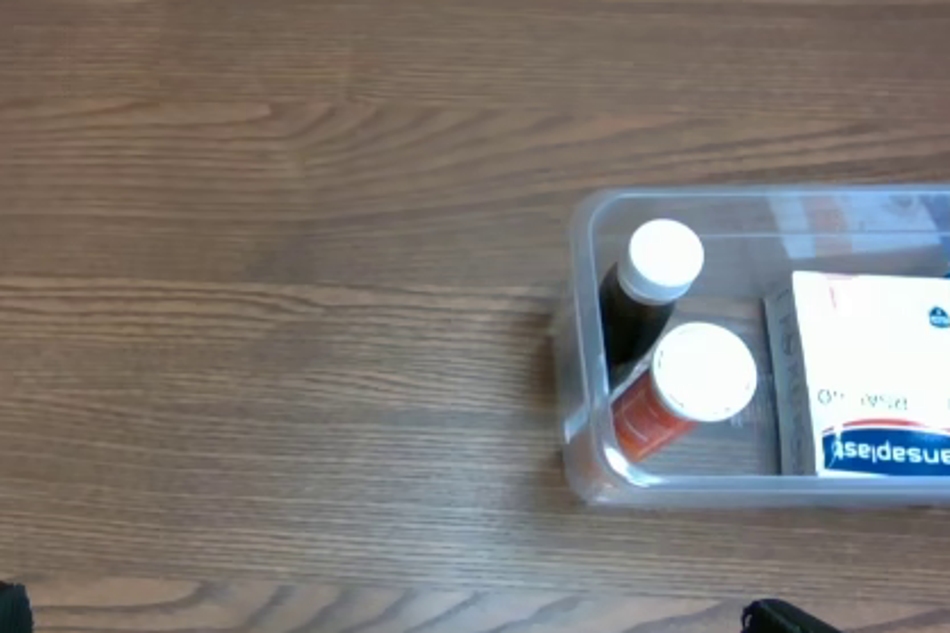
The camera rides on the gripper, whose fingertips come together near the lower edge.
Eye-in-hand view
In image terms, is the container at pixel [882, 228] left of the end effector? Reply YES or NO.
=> NO
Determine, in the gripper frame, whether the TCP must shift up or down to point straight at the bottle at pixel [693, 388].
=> It's down in the gripper's frame.
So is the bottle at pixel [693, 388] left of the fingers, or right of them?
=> Looks like right.
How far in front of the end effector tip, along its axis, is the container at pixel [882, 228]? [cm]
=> Still 26.6 centimetres.
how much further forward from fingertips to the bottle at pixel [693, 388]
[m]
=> Something like 0.148 metres.
